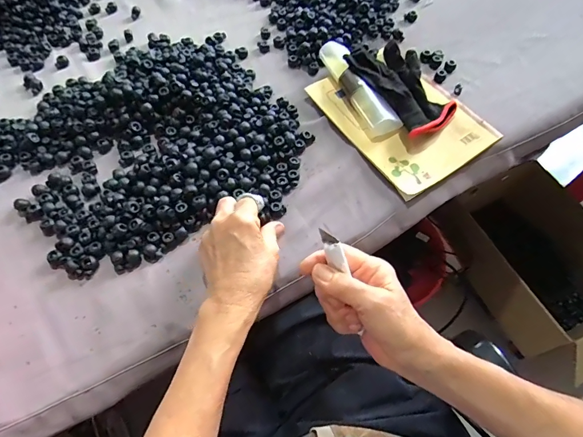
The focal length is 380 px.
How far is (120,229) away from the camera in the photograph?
0.39 meters

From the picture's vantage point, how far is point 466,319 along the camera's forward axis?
887 mm

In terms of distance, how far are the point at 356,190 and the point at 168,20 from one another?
1.427 feet

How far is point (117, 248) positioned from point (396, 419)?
1.072ft

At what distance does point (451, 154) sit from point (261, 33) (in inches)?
13.62

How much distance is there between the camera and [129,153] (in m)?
0.46

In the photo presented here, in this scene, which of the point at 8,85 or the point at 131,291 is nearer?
the point at 131,291

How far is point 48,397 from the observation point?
0.33 metres

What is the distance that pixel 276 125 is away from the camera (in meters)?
0.46

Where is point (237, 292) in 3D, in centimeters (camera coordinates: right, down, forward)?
(-4.5, 6.2, 31.4)

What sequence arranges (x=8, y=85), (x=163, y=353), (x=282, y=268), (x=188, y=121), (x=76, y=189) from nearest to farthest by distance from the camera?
(x=163, y=353), (x=282, y=268), (x=76, y=189), (x=188, y=121), (x=8, y=85)

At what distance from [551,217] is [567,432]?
2.336ft

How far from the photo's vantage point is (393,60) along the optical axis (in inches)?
20.20

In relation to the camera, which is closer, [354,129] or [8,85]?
[354,129]

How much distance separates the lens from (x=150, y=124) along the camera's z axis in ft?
1.56

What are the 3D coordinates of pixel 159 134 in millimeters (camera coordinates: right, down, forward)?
(-168, -107, 478)

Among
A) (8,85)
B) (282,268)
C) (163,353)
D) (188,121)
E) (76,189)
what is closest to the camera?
(163,353)

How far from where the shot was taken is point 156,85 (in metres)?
0.48

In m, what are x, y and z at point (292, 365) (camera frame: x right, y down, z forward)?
(0.001, 0.152, 0.387)

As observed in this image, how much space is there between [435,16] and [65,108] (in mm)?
541

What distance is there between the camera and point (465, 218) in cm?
78.6

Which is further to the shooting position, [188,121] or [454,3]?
[454,3]

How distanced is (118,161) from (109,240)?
11.4cm
